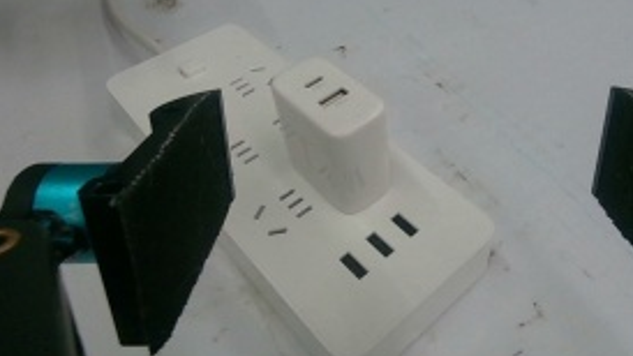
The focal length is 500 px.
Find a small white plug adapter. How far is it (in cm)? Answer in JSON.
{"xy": [331, 112], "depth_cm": 18.6}
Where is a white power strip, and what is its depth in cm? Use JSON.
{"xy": [361, 273], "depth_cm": 19.4}
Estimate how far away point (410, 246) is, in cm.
20.2
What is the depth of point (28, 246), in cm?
6.5
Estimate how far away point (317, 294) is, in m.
0.19
